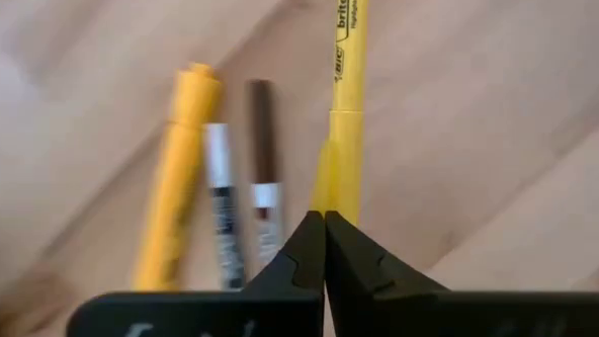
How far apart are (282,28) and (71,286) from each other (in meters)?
0.170

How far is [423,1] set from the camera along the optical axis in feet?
0.473

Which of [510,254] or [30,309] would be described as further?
[30,309]

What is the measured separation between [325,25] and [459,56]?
61 mm

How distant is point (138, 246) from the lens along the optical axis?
164mm

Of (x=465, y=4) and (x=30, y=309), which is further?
(x=30, y=309)

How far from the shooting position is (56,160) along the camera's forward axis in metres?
0.166

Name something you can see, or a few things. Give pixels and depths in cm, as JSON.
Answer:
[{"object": "yellow-orange marker", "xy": [171, 179], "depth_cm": 14.3}]

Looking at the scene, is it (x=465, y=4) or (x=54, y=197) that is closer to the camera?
(x=465, y=4)

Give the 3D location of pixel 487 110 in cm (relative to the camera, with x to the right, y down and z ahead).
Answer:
(8.2, -2.5, 14.4)

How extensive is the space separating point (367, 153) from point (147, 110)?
10.8 cm

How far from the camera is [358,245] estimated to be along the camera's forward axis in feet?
0.260

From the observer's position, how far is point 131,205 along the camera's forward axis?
16.3 centimetres

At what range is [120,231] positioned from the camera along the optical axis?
0.164 m

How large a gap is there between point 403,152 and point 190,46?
0.111 meters

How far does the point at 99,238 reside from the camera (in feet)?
0.543

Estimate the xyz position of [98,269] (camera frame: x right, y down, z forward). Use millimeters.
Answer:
(-104, 52, 166)

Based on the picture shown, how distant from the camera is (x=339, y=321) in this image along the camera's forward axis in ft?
0.274
